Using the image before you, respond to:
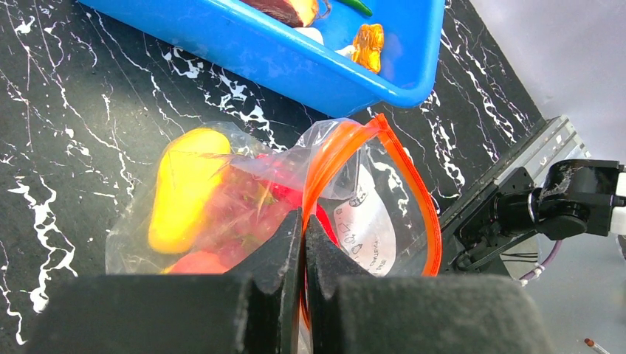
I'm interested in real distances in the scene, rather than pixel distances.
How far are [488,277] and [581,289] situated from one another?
67.8 centimetres

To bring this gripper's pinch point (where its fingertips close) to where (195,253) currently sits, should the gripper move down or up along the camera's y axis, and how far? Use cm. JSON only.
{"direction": "down", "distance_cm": 4.0}

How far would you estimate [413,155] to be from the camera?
0.44 meters

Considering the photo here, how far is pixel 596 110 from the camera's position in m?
0.56

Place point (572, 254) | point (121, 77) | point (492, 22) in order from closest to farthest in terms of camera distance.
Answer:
1. point (121, 77)
2. point (572, 254)
3. point (492, 22)

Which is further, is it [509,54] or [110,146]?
[509,54]

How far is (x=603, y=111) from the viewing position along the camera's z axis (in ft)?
1.81

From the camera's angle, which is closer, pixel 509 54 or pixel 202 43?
pixel 202 43

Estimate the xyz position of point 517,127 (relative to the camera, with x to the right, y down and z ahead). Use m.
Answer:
(0.367, -0.092, 0.551)

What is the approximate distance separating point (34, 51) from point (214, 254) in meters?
0.26

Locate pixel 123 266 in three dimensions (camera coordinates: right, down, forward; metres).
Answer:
(-0.163, 0.077, 0.281)

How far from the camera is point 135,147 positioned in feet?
1.02

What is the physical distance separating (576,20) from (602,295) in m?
0.46

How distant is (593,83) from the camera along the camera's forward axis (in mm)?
537

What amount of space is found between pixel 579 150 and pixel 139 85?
29.30 inches

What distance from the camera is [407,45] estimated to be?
355mm

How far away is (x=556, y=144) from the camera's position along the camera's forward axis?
579 mm

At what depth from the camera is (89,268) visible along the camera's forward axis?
27.4 centimetres

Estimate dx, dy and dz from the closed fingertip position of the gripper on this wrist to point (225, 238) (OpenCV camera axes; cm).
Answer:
(-5.7, 2.4, 8.3)

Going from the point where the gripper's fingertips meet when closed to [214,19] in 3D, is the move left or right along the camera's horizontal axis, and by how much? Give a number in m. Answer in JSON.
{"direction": "left", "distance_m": 0.076}

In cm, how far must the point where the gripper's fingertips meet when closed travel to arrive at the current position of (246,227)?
7.2

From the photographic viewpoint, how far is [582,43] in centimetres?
51.7

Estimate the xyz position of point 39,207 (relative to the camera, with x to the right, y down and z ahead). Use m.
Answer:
(-0.230, 0.024, 0.270)

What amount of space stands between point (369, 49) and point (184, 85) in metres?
0.22

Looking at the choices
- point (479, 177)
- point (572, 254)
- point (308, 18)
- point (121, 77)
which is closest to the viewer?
point (121, 77)

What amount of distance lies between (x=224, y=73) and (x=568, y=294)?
618mm
